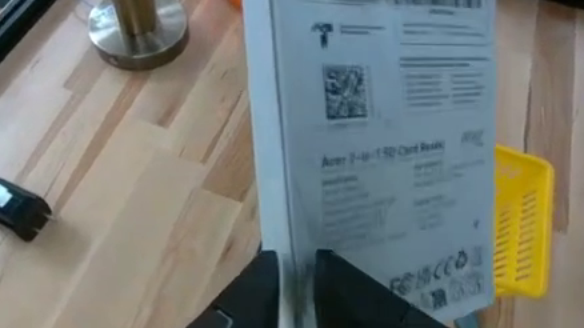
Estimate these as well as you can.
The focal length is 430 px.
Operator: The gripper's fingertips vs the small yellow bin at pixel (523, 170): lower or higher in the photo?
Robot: lower
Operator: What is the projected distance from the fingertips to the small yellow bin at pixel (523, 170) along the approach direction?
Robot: 23.2 cm
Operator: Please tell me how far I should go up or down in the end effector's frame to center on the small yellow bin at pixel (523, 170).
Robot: down by 4.0 cm
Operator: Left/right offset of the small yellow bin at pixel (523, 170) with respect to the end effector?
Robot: right by 19.5 cm
